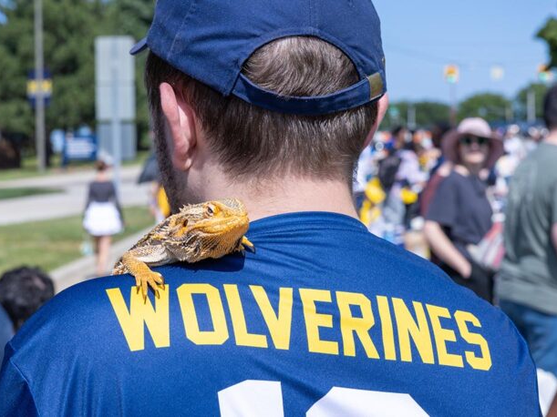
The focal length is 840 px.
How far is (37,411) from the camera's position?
1.15 meters

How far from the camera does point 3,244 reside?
14.7 meters

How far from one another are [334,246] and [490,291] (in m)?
5.01

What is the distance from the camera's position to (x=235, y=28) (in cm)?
130

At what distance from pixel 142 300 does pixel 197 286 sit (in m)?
0.09

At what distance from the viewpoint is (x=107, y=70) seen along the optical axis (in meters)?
13.3

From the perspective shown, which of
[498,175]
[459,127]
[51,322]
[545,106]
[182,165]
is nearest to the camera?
[51,322]

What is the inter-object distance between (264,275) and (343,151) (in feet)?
0.88

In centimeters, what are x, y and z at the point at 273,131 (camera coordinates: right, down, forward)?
(-1, -12, 134)

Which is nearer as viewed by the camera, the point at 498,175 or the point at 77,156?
the point at 498,175

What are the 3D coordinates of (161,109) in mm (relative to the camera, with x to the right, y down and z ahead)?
(-196, -166, 1400)

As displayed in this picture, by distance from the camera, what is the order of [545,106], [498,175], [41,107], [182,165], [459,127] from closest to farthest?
[182,165] → [545,106] → [459,127] → [498,175] → [41,107]

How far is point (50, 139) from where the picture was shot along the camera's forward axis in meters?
51.5

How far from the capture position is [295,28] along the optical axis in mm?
1316

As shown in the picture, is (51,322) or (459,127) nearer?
(51,322)

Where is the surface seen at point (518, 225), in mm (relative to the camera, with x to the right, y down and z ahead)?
(1428, 100, 4997)

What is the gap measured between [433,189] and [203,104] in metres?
5.71

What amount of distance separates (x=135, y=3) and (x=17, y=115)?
773 inches

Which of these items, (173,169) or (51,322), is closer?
(51,322)

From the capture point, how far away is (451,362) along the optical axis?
135cm

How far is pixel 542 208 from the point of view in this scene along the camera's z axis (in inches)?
187

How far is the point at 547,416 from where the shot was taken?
336 cm

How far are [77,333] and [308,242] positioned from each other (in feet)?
1.27
